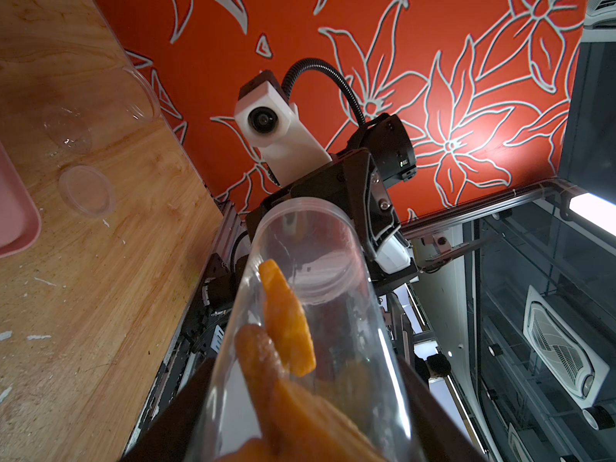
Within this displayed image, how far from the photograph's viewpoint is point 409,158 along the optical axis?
0.295 meters

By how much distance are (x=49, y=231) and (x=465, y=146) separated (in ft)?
2.827

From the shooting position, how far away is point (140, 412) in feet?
1.061

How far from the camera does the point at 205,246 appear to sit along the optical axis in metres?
0.568

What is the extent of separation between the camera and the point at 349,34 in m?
0.560

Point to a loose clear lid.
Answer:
(86, 191)

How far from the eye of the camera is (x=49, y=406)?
0.240m

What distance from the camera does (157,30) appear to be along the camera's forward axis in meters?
0.541

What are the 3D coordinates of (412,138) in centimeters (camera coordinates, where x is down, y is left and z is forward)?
(-23.1, -27.7, 69.1)

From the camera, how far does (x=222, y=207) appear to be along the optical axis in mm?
745

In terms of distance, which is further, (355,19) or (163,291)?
(355,19)

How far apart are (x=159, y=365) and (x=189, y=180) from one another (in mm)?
366

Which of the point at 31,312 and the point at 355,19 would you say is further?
the point at 355,19

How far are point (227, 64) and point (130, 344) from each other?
561 millimetres

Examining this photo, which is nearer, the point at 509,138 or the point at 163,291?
the point at 163,291

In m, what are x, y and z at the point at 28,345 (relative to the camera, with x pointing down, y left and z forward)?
(0.100, 0.262, 0.236)

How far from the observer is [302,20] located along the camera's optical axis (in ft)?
1.786

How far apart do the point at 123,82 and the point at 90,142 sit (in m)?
0.173
